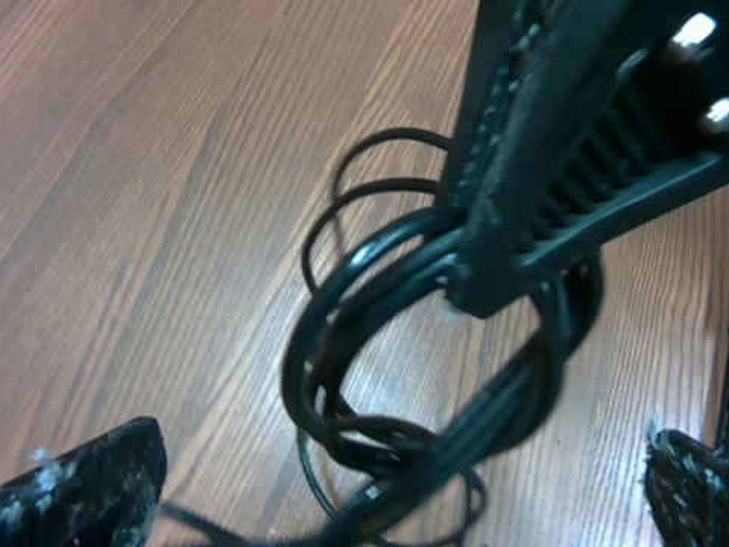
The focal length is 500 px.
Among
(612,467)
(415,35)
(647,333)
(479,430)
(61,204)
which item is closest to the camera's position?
(479,430)

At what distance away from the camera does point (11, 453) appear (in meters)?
0.380

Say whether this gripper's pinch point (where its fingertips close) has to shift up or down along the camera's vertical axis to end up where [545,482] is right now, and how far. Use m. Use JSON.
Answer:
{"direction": "down", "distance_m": 0.117}

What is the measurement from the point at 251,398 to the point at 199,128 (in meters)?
0.254

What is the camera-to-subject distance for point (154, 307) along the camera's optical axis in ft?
1.348

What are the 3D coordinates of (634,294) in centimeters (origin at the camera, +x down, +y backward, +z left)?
(1.7, -38.7, -22.3)

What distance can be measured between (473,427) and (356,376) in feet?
0.876

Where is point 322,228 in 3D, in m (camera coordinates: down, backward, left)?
(-0.038, -0.426, 0.034)

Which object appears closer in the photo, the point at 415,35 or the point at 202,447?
the point at 202,447

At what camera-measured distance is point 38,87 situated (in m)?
0.498

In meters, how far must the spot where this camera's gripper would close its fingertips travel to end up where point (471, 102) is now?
0.071

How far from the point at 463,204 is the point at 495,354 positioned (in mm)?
297

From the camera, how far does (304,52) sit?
495 millimetres

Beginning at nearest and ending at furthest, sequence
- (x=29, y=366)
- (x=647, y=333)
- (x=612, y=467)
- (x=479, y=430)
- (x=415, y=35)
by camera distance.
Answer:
(x=479, y=430) → (x=612, y=467) → (x=647, y=333) → (x=29, y=366) → (x=415, y=35)

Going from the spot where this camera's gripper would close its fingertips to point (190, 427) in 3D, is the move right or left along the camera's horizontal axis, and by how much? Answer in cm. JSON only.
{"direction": "left", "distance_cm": 13.5}

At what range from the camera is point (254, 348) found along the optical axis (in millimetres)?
393

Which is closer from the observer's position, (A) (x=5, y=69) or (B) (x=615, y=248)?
(B) (x=615, y=248)

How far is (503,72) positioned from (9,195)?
49.3cm

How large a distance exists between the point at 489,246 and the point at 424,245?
0.014m

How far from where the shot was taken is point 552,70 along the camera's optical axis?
0.269 feet

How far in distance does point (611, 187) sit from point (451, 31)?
45.8cm

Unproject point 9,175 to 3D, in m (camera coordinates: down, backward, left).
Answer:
(-0.086, -0.464, 0.311)

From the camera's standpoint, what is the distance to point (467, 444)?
12.0 cm

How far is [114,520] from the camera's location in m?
0.086

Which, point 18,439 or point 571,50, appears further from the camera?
point 18,439

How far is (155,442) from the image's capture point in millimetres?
97

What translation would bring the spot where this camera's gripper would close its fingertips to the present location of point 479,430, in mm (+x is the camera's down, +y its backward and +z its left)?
(4, -23, -19)
